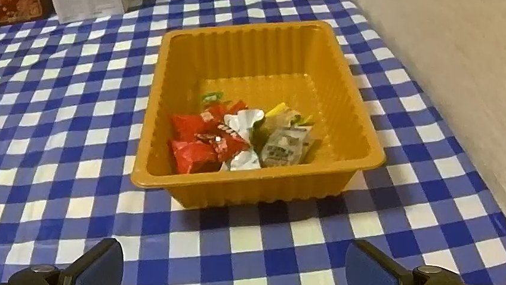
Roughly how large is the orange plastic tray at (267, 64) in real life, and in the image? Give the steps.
Real span ~ 21.4 cm
Edges: (143, 122), (364, 105)
Span in the image = sqrt((364 - 143)**2 + (122 - 105)**2) = 222 px
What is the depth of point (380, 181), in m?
0.43
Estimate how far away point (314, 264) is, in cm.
36.2
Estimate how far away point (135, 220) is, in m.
0.41
